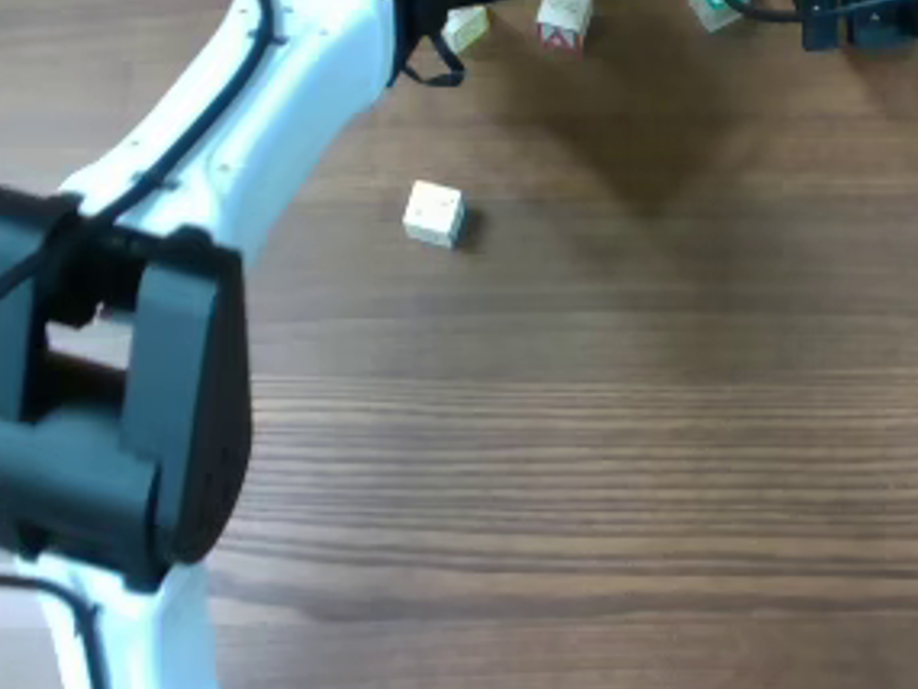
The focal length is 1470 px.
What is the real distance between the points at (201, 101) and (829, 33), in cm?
45.1
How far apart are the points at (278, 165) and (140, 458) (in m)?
0.129
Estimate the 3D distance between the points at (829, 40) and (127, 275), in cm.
50.4
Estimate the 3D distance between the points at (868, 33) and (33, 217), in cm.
52.4
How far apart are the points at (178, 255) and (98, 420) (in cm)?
7.0
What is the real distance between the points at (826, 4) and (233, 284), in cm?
49.2
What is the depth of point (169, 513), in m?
0.500
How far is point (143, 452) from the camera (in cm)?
49.6
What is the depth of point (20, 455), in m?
0.507
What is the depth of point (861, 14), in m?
0.857
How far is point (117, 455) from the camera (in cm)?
49.8
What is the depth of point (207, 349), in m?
0.484
